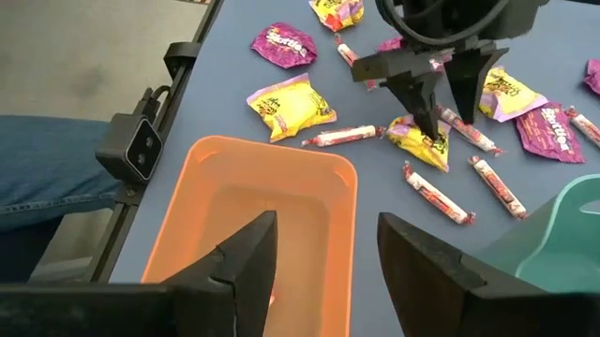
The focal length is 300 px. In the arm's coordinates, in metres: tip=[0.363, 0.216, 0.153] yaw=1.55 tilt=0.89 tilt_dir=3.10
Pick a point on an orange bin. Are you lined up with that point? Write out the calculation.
Orange bin: pixel (202, 183)
Where the gripper would land if lowered straight down: (312, 291)
Offset right in the picture ≈ -0.092 m
Offset up in the picture ≈ 0.077 m
Picture right, in the arm's axes = (cos(yaw), sin(yaw)) = (cos(1.55), sin(1.55)) = (0.021, 1.000)
Picture up, in the arm's axes = (-sin(yaw), cos(yaw)) = (-1.000, 0.021)
Move = offset right × picture right + offset up × picture up = -0.092 × (0.021, 1.000) + 0.077 × (-1.000, 0.021) = (-0.079, -0.090) m
Target = tip + move = (0.363, 0.216) + (-0.079, -0.090) = (0.284, 0.126) m
Length of the move = √((-0.079)² + (-0.090)²) = 0.120 m
Lined up (within 0.02 m)? 0.120 ≥ 0.02, so no
